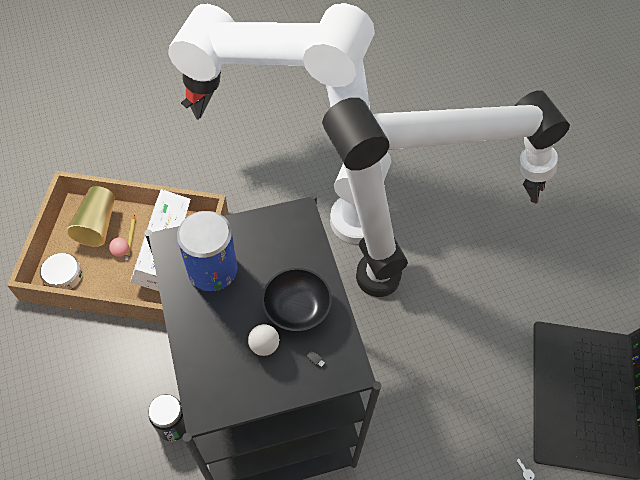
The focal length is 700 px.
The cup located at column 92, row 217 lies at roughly 1.52 m from the camera.
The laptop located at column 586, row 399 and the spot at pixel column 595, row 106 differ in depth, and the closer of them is the laptop located at column 586, row 399.
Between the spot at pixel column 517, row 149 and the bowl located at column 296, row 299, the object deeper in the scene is the spot at pixel column 517, row 149.
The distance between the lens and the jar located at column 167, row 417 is 1.31 m.
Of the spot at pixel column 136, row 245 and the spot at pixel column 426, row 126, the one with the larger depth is the spot at pixel column 136, row 245.
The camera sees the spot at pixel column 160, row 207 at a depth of 1.52 m.
